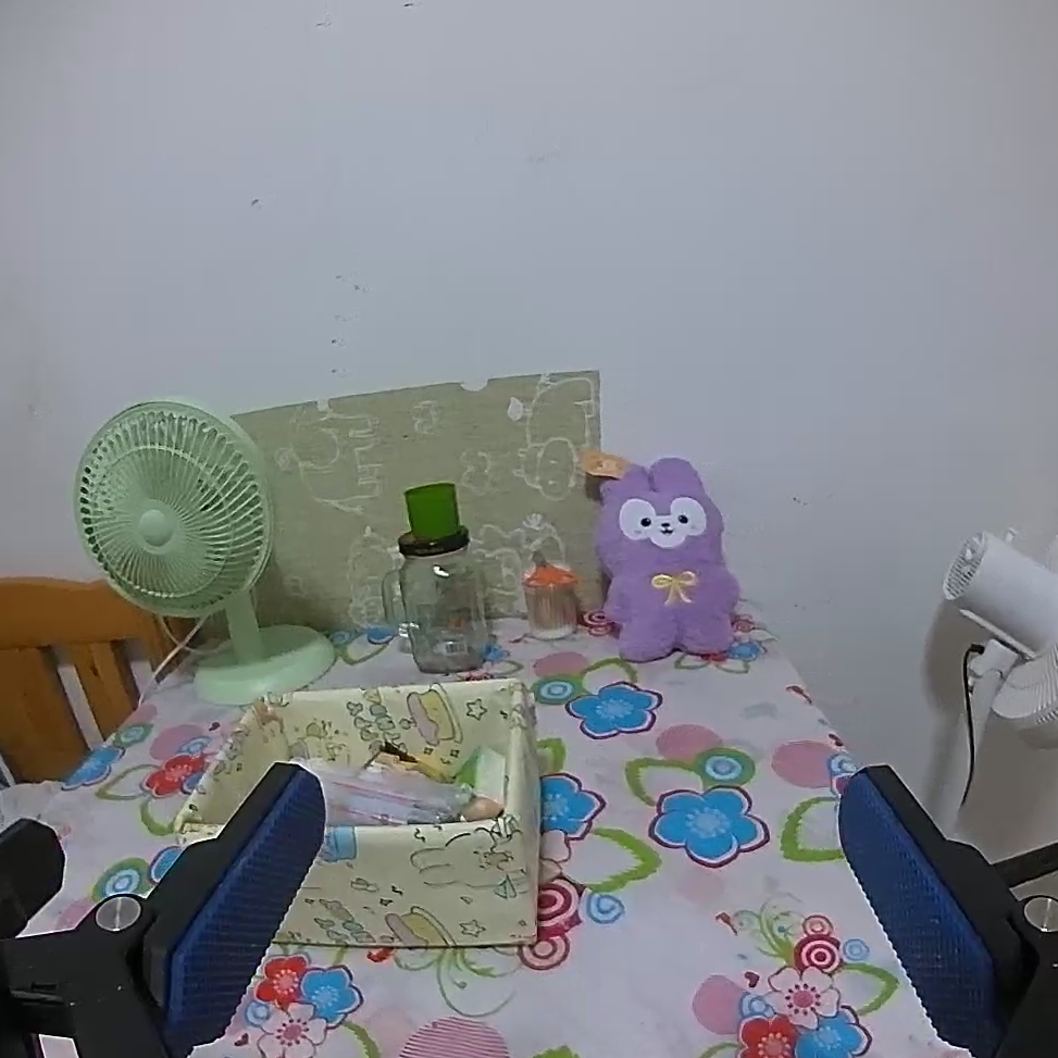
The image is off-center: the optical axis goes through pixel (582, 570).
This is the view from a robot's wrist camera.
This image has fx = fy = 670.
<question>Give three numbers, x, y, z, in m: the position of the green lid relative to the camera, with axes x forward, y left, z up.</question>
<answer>(0.635, 0.144, 0.078)</answer>
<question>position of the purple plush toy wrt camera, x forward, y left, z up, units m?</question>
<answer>(0.681, -0.082, 0.057)</answer>
